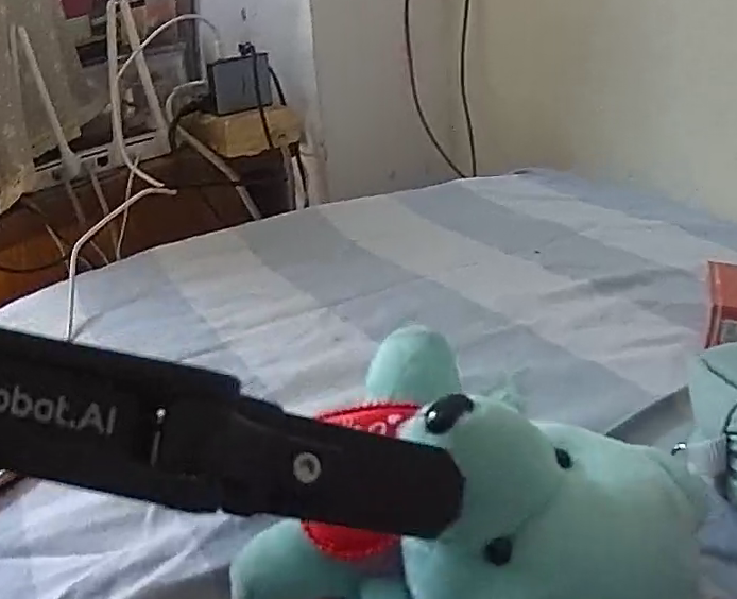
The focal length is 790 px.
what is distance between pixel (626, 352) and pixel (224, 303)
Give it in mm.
I get 250 millimeters.
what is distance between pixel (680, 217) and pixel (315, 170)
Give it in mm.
I get 357 millimeters.
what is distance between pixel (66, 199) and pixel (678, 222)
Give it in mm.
I get 617 millimeters.
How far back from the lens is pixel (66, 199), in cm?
About 81.6 centimeters.
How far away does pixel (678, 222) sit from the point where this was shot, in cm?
56.1 centimeters or so.
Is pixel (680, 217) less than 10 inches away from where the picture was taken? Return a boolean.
false
